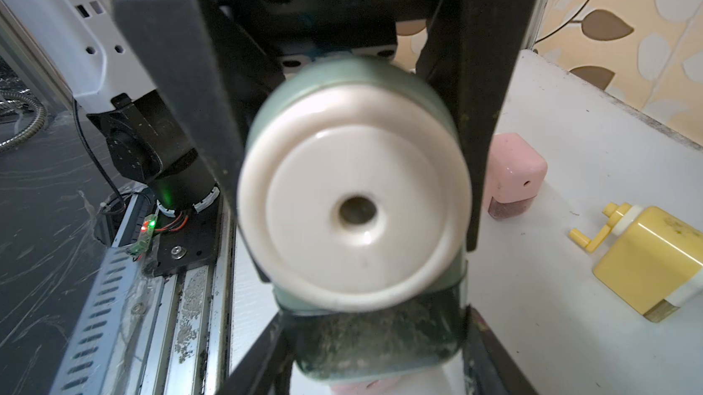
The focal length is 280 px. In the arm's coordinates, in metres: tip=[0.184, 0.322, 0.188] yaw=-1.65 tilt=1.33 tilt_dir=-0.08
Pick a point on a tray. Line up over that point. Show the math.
Tray: at (426, 359)
Going straight down, the gripper lands at: (380, 328)
Gap right in the image ≈ 0.016 m
Gap up in the image ≈ -0.006 m
Image right, in the arm's axes = (cos(yaw), sin(yaw)) = (cos(-1.65), sin(-1.65)) = (-0.079, -0.997)
Image up, in the arm's axes = (-sin(yaw), cos(yaw)) = (0.997, -0.079)
Move = gap right × image right + gap up × image up = 0.016 × (-0.079, -0.997) + (-0.006) × (0.997, -0.079) = (-0.007, -0.015) m
Goal = tip + move = (0.184, 0.322) + (-0.007, -0.015) = (0.177, 0.307) m
Distance to move = √((-0.007)² + (-0.015)²) = 0.017 m
Lined up before the move (within 0.02 m)? 0.017 < 0.02, so yes
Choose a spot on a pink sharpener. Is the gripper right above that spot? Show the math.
Pink sharpener: at (512, 173)
Going straight down, the gripper lands at: (380, 328)
Gap right in the image ≈ 0.143 m
Gap up in the image ≈ 0.192 m
Image right, in the arm's axes = (cos(yaw), sin(yaw)) = (cos(-1.65), sin(-1.65)) = (-0.079, -0.997)
Image up, in the arm's axes = (-sin(yaw), cos(yaw)) = (0.997, -0.079)
Move = gap right × image right + gap up × image up = 0.143 × (-0.079, -0.997) + 0.192 × (0.997, -0.079) = (0.180, -0.158) m
Goal = tip + move = (0.184, 0.322) + (0.180, -0.158) = (0.364, 0.164) m
Distance to move = √(0.180² + (-0.158)²) = 0.240 m
Lined up (within 0.02 m)? 0.240 ≥ 0.02, so no
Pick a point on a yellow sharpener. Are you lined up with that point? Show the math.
Yellow sharpener: at (661, 261)
Going straight down, the gripper lands at: (380, 328)
Gap right in the image ≈ 0.241 m
Gap up in the image ≈ 0.097 m
Image right, in the arm's axes = (cos(yaw), sin(yaw)) = (cos(-1.65), sin(-1.65)) = (-0.079, -0.997)
Image up, in the arm's axes = (-sin(yaw), cos(yaw)) = (0.997, -0.079)
Move = gap right × image right + gap up × image up = 0.241 × (-0.079, -0.997) + 0.097 × (0.997, -0.079) = (0.078, -0.248) m
Goal = tip + move = (0.184, 0.322) + (0.078, -0.248) = (0.262, 0.074) m
Distance to move = √(0.078² + (-0.248)²) = 0.260 m
Lined up (within 0.02 m)? 0.260 ≥ 0.02, so no
